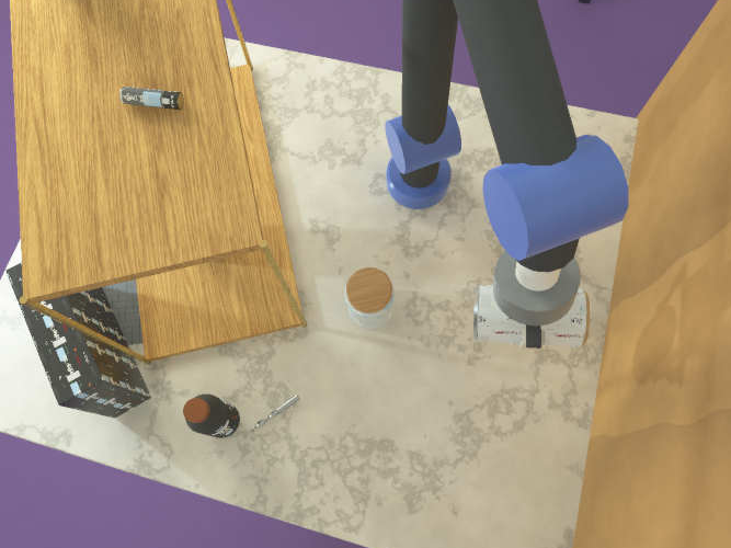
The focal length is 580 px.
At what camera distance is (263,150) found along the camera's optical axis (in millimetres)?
961

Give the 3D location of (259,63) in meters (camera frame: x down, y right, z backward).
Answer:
(-0.378, -0.191, -1.039)

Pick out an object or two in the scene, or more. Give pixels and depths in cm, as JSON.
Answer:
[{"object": "box", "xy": [81, 356], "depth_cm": 70.4}, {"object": "bottle", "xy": [212, 415], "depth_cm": 72.4}, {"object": "battery", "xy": [151, 98], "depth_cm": 61.5}]

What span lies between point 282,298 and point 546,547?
502mm

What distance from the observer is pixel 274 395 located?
0.84 meters

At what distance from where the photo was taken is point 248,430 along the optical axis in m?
0.82

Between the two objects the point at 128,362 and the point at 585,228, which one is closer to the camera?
the point at 585,228

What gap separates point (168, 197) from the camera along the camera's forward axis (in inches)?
23.33

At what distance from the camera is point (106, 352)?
76.0cm

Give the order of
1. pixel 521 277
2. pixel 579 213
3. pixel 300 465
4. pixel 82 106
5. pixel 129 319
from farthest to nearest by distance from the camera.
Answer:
pixel 129 319
pixel 300 465
pixel 82 106
pixel 521 277
pixel 579 213

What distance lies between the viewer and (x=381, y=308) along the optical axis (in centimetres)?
78.2

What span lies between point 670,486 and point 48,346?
712 millimetres

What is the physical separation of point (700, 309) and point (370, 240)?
0.47 meters

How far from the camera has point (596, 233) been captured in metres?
0.91

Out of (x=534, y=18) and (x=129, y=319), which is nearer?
(x=534, y=18)

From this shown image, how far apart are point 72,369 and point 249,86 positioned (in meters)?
0.56

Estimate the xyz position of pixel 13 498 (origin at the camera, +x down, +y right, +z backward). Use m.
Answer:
(0.611, -0.960, -1.531)

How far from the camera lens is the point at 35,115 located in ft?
2.08
